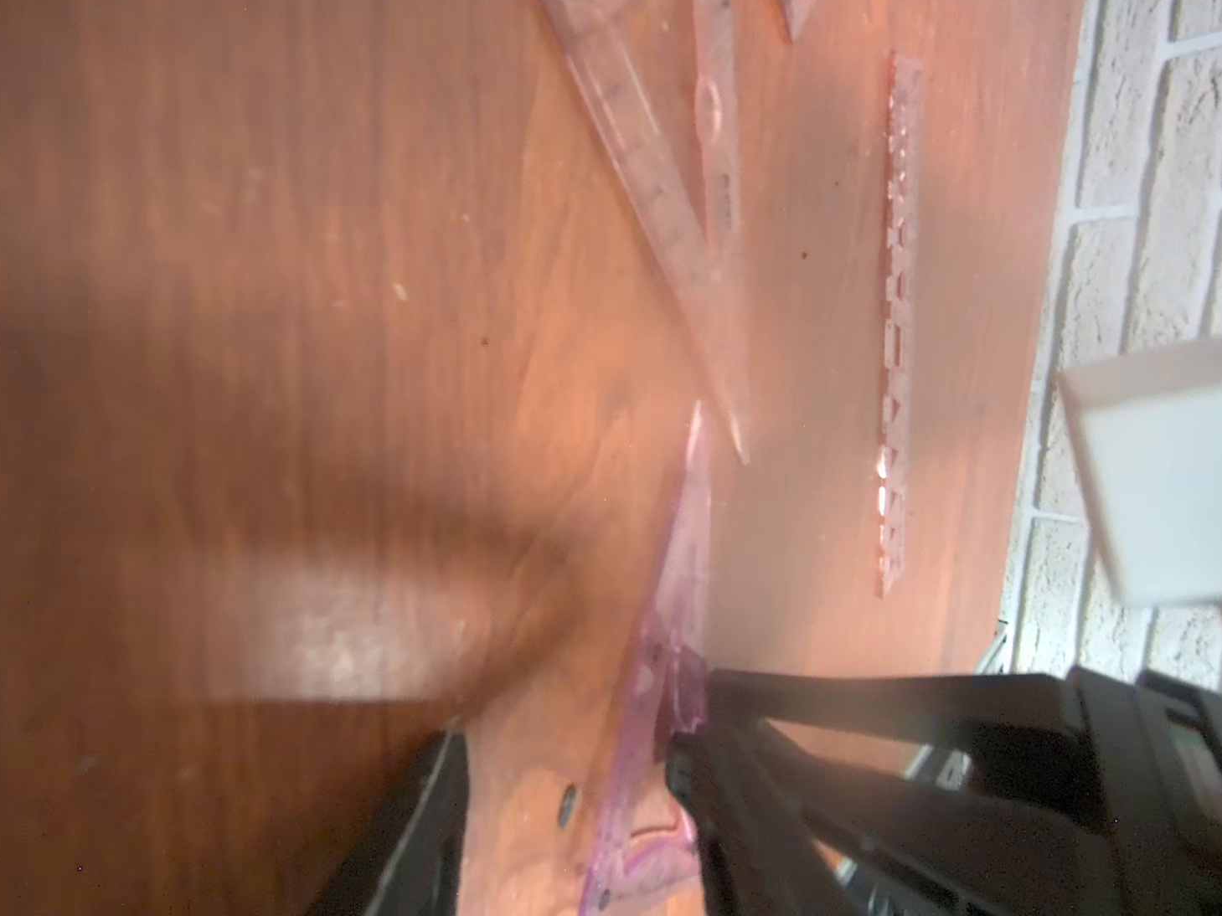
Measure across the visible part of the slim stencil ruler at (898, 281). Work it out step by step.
Real span ≈ 20.6 cm
Edges: (890, 592), (904, 61)
Span in pixels = √((904 − 890)² + (592 − 61)²) = 531 px
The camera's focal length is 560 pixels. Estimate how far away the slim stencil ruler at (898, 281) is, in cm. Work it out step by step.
Depth = focal length × real span ÷ span in pixels = 560 × 20.6 ÷ 531 = 21.7 cm
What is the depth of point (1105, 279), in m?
0.488
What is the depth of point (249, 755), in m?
0.075
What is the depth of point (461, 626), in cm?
9.6
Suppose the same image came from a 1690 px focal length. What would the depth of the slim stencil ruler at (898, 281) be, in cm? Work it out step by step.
Depth = focal length × real span ÷ span in pixels = 1690 × 20.6 ÷ 531 = 65.6 cm
